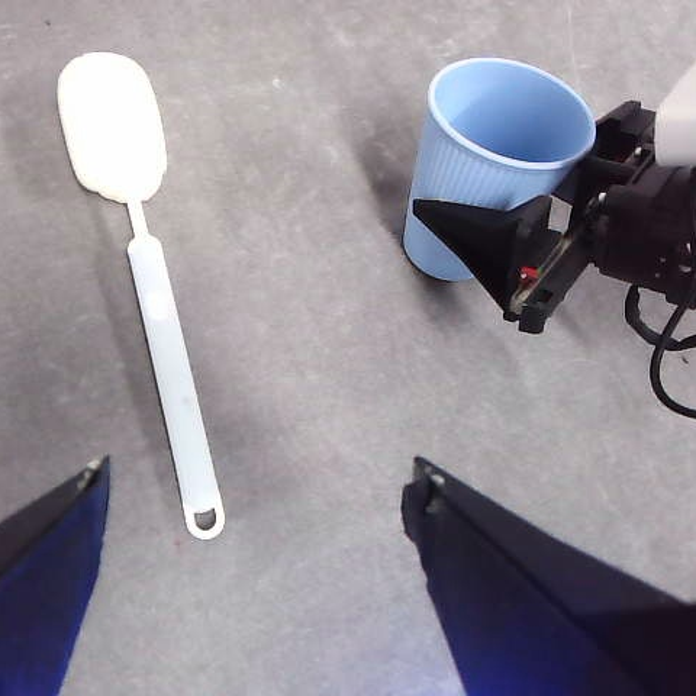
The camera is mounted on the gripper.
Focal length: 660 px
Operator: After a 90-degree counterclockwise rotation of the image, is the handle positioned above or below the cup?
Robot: below
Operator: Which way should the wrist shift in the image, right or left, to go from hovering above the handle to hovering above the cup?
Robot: right
